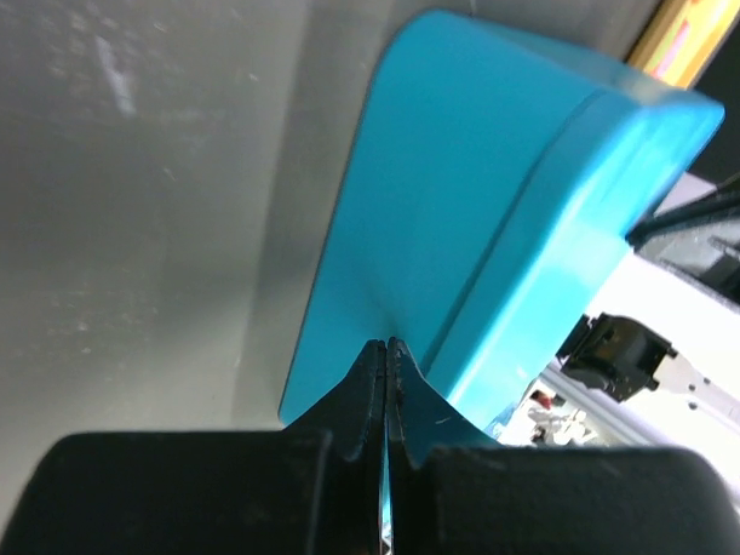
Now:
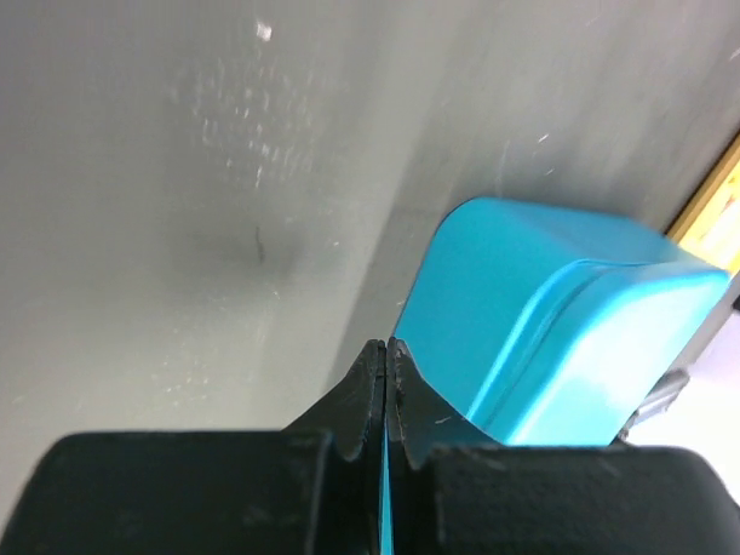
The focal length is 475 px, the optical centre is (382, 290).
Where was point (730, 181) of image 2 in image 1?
[693, 1]
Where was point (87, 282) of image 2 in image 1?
out of view
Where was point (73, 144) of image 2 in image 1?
out of view
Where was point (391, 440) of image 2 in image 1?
on the gripper
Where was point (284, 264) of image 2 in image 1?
[170, 117]
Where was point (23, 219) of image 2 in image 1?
out of view
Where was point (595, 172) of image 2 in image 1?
out of view
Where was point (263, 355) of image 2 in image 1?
[167, 272]
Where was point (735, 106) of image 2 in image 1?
out of view
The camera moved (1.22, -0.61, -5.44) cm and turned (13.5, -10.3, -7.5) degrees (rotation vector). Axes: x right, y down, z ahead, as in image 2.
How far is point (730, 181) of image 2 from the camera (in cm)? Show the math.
Match in image 1: (693, 1)
Lens distortion: small
Without the rotation = (693, 1) rotated by (-13.5, 10.3, 7.5) degrees = (821, 156)
Shift in x = 821 - 730 = 91 px
Pixels from centre = 821 - 382 = 439 px
Depth = (focal length × move right - pixels from centre × move ahead) / shift = (475 × 1.22 - 439 × (-5.44)) / 91 = (579.5 - (-2388.16)) / 91 = 2967.66 / 91 = 32.6 cm
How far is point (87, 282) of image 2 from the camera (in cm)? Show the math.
Match in image 1: out of view, so can't triangulate
Estimated depth ≈ 12.2 cm
